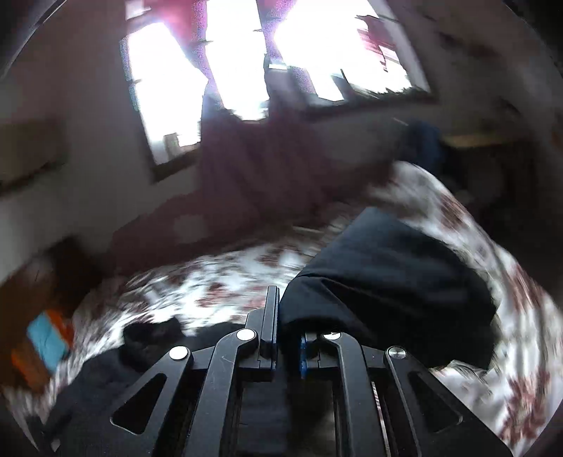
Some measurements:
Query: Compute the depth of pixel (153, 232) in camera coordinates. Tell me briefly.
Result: The depth is 42.3 in.
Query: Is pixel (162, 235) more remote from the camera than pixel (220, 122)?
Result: Yep
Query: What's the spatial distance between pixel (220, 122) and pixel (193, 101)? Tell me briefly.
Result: Straight line: 9.0 in.
